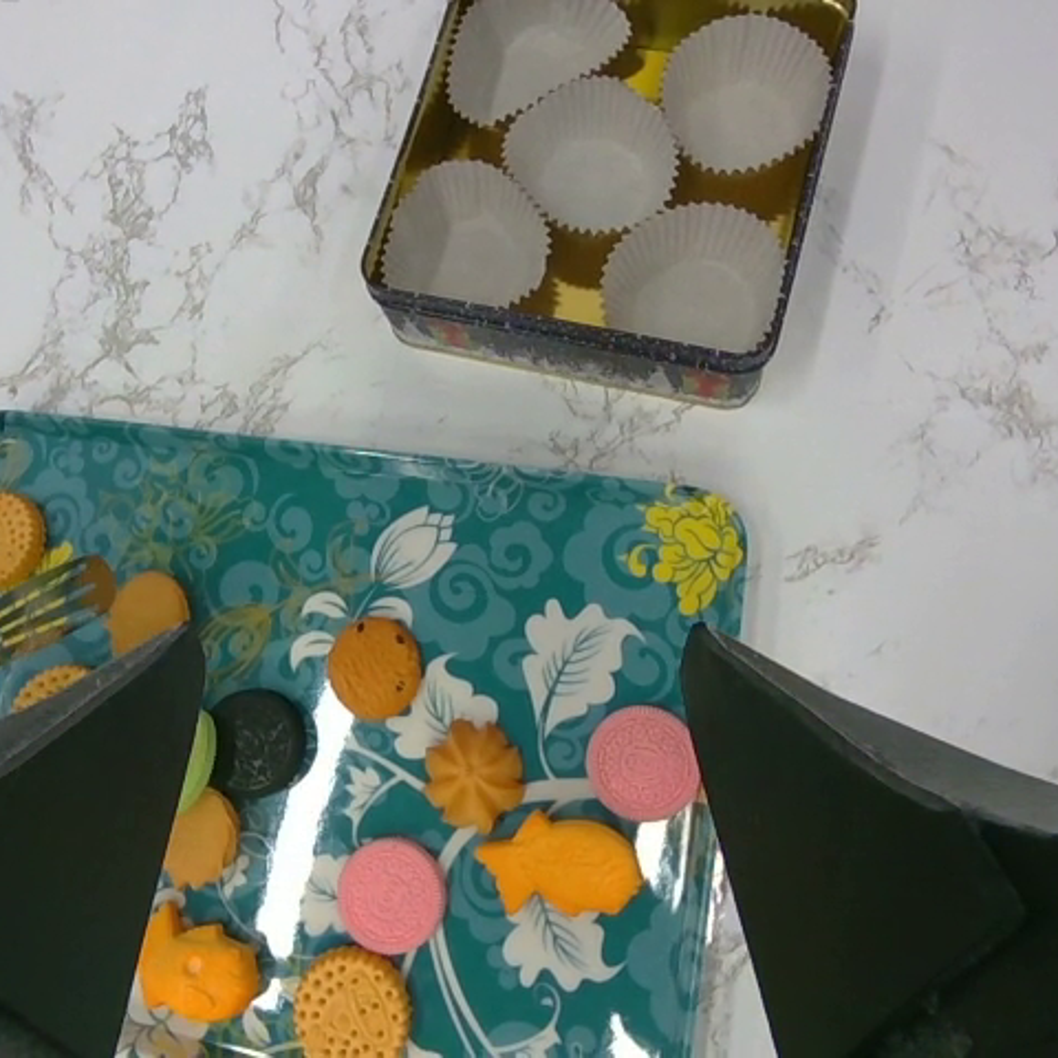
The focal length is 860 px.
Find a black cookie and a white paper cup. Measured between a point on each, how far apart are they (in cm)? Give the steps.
Black cookie: at (263, 737), depth ≈ 36.3 cm
White paper cup: at (695, 276), depth ≈ 37.5 cm
Gap in the image plane ≈ 27.1 cm
Depth gap = 37.5 − 36.3 = 1.2 cm
Total distance = √(gap in the image plane² + depth gap²) = √(27.1² + 1.2²) = 27.1 cm
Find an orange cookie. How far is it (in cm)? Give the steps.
Position in the image: (375, 660)
Edges: (375, 618), (375, 719)
Size in pixels = 719 − 618 = 101 px
Real size ≈ 4.3 cm
Distance from the camera = focal length × real size / size in pixels = 860 × 4.3 / 101 = 36.6 cm
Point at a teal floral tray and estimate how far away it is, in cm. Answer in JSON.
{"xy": [552, 594], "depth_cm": 36.6}
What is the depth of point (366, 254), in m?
0.36
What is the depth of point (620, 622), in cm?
35.8
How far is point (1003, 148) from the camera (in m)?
0.37
